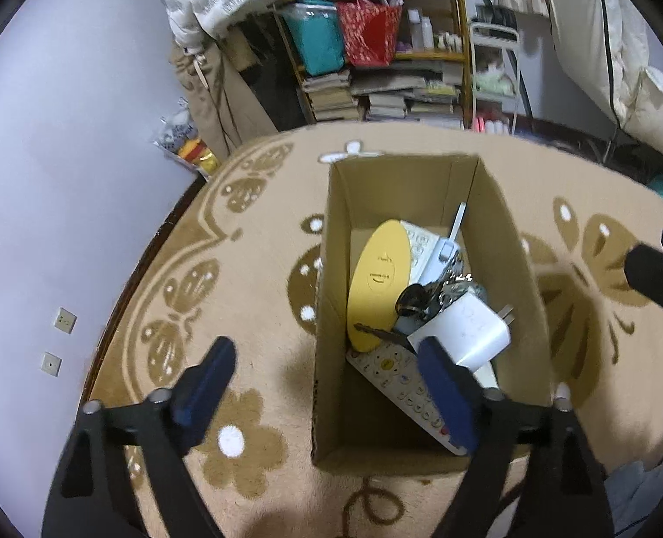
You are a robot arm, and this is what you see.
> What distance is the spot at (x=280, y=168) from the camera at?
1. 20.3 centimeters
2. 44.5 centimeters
2
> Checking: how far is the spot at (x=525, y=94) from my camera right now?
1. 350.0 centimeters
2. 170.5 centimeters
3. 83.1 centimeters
3
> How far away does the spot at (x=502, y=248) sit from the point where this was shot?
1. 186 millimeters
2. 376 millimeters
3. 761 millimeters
1
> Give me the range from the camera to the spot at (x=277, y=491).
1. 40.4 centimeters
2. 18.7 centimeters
2
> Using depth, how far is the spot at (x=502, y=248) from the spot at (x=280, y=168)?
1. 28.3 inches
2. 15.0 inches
2
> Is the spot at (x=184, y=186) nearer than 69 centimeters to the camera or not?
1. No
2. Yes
1
